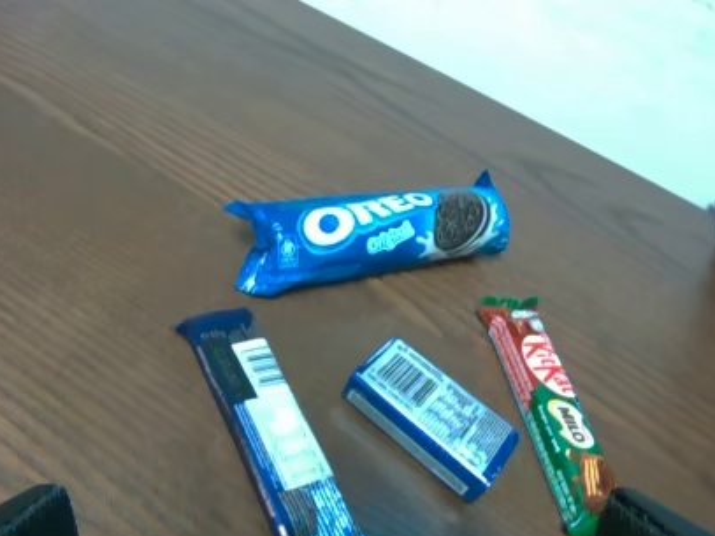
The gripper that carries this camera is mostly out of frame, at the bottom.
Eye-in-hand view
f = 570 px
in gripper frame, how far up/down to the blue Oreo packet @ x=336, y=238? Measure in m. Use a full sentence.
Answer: In the gripper frame, the vertical correction needed to align with the blue Oreo packet @ x=336, y=238 is 0.02 metres down.
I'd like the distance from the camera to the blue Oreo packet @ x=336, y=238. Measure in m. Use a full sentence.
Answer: The camera sees the blue Oreo packet @ x=336, y=238 at a depth of 0.30 metres.
